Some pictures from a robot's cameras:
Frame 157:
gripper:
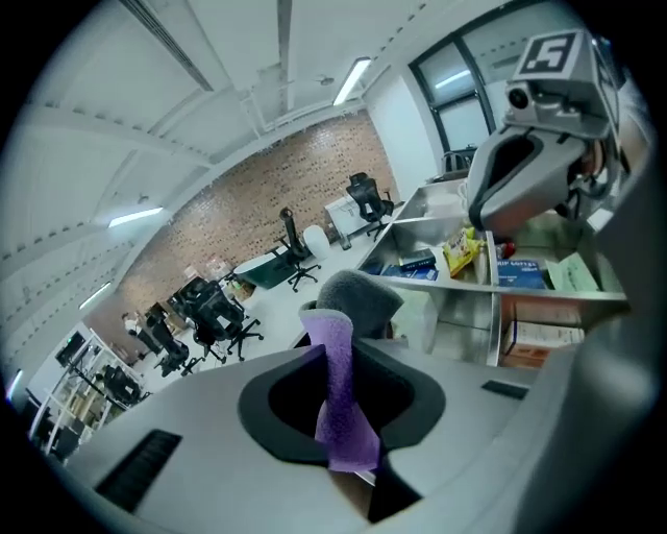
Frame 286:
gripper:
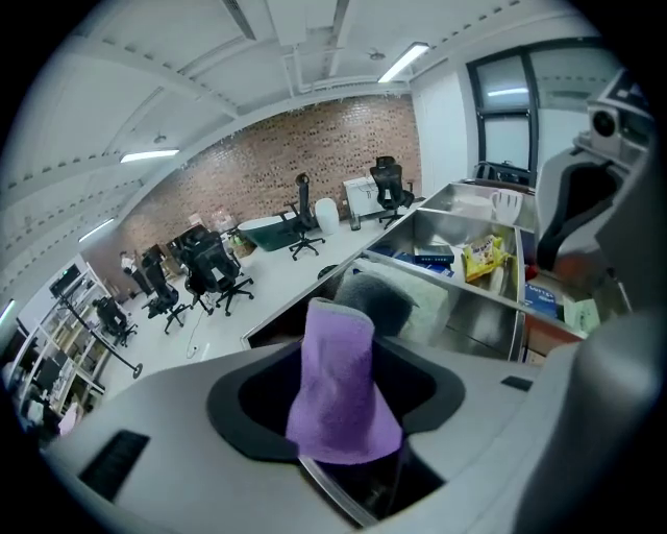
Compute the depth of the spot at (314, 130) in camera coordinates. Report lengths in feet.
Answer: approx. 8 ft
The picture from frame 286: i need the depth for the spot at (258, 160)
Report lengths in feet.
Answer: approx. 8 ft
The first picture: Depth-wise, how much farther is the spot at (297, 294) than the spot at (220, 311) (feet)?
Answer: approx. 3 ft
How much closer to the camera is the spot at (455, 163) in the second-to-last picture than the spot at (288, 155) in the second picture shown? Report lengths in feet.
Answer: 4 ft
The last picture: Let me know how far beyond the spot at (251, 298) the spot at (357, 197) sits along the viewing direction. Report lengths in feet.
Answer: approx. 3 ft
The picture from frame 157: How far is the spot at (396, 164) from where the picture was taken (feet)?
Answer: approx. 10 ft
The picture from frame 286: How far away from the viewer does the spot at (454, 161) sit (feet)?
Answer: approx. 7 ft
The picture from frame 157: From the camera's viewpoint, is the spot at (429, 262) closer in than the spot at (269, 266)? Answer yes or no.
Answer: yes
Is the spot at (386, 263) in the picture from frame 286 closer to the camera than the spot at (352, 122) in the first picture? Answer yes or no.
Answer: yes
